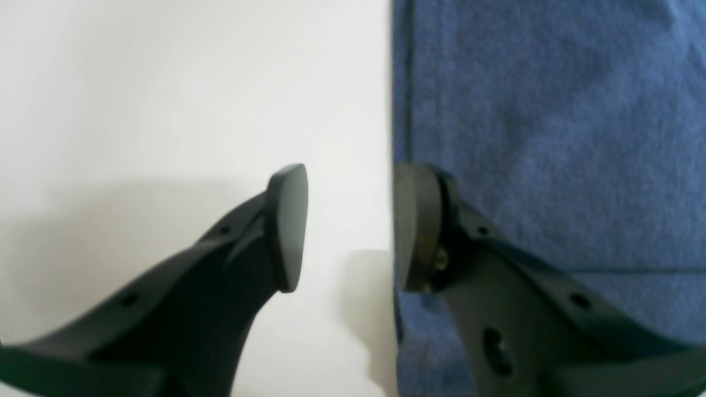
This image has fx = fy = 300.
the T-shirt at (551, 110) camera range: 7 inches.
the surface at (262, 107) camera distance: 7 inches.
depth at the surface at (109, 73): 8 inches.
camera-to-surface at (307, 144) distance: 7 inches.
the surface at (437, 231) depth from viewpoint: 3 inches.
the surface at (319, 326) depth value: 8 inches.
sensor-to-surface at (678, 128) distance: 7 inches.
